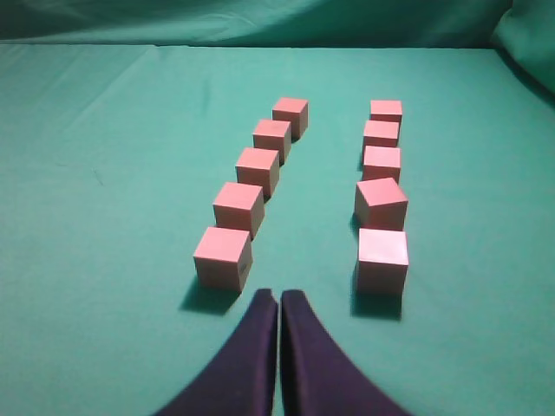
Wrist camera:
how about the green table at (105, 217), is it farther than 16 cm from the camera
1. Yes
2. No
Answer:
1. Yes
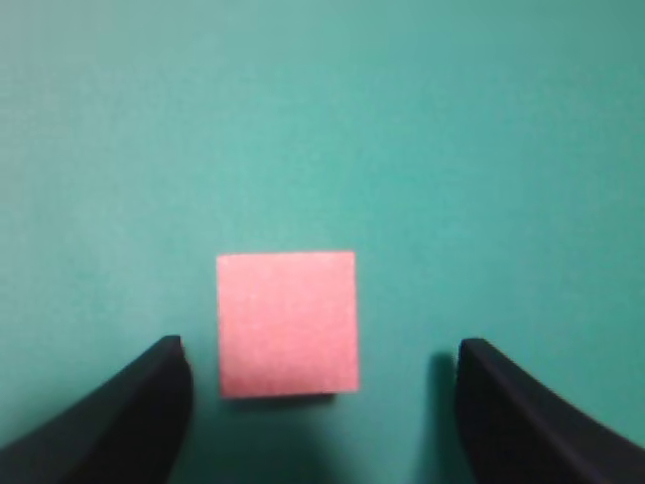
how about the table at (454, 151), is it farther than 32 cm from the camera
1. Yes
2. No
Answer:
2. No
